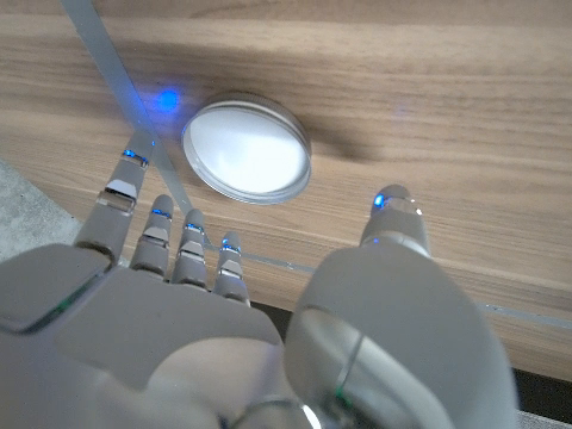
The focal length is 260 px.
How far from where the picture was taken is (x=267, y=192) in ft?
0.645

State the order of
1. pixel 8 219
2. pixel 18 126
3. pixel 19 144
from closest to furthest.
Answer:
pixel 18 126 < pixel 19 144 < pixel 8 219

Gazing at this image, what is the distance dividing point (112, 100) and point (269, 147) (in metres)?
0.110

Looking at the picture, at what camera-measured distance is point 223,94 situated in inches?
5.75

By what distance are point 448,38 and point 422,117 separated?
0.114ft

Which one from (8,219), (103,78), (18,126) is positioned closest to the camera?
(103,78)

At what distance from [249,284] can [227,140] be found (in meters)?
0.322

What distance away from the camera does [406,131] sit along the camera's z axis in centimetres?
15.3

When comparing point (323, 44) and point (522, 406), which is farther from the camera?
point (522, 406)

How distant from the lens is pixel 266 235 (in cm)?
28.1

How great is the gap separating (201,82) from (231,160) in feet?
0.159

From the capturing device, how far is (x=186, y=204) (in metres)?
0.255

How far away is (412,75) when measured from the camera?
128 millimetres

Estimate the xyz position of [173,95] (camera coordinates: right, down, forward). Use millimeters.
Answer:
(-68, -66, 152)

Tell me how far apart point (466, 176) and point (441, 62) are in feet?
0.244

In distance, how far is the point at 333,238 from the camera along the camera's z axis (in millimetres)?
261

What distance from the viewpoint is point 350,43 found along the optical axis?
119 mm

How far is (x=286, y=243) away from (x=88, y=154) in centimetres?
20.9

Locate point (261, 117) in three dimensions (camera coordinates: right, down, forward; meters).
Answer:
(-0.014, -0.049, 0.144)

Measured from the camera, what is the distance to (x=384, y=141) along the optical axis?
159 mm

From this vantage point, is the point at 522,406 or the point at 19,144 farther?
the point at 522,406

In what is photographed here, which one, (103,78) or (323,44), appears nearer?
(323,44)

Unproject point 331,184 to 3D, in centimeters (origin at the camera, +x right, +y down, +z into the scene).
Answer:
(3.1, -2.0, 19.6)
